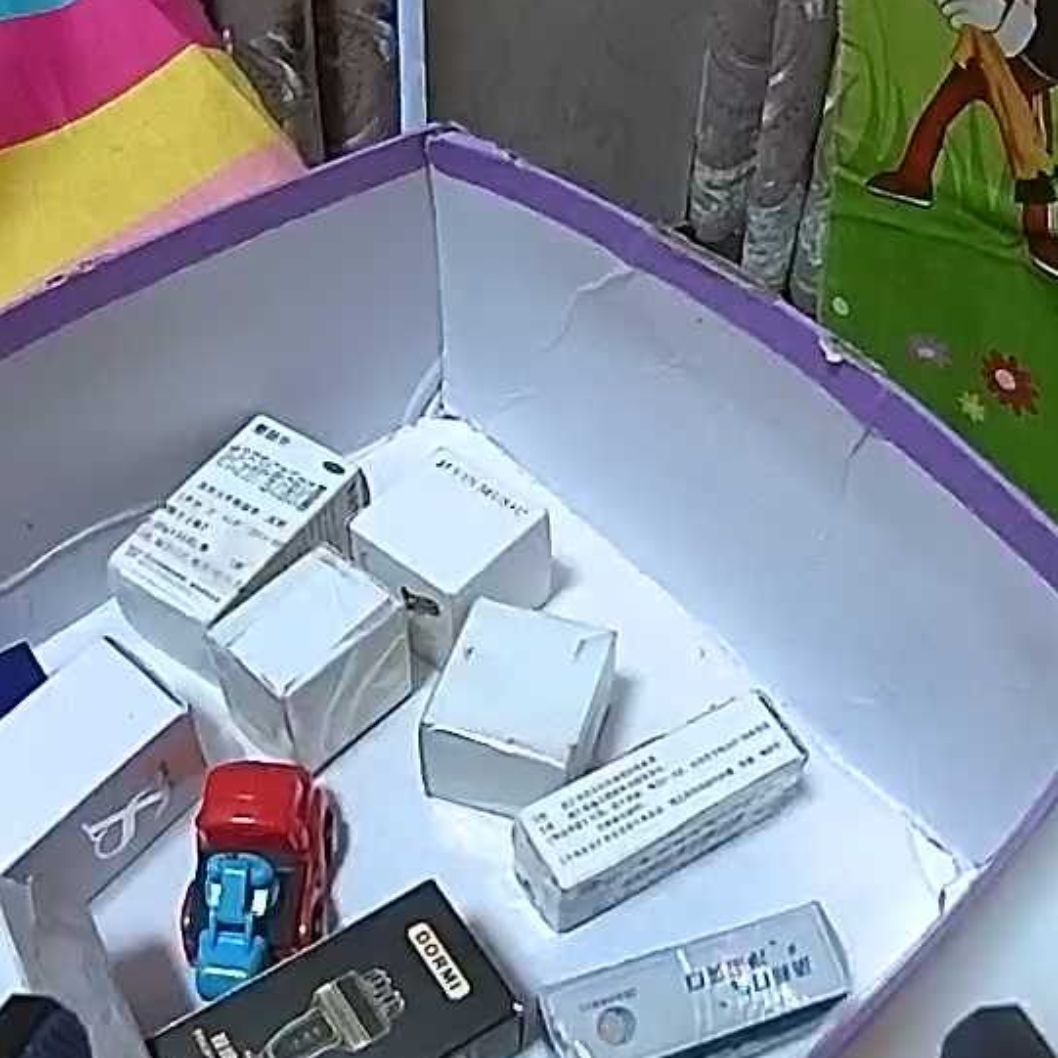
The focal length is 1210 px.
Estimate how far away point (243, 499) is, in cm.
32.5
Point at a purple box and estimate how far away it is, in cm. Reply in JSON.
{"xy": [746, 311], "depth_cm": 27.6}
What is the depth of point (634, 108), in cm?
95.2
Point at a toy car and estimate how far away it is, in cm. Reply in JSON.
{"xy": [261, 875], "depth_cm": 27.6}
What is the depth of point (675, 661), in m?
0.345
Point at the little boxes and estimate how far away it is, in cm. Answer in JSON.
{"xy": [306, 656], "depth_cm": 29.6}
